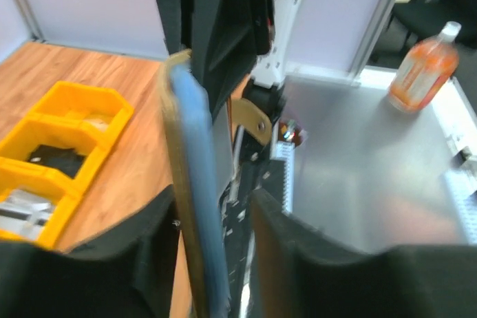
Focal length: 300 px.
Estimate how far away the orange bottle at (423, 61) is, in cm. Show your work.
True size ≈ 10.6 cm
Opposite edges: (410, 51), (446, 80)
Size in pixels = sqrt((446 - 410)^2 + (80 - 51)^2) = 46 px
Distance from the camera = focal length * true size / size in pixels = 300 * 10.6 / 46 = 69.1 cm
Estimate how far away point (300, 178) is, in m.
0.622
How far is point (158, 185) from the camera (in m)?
0.600
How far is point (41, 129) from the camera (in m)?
0.610
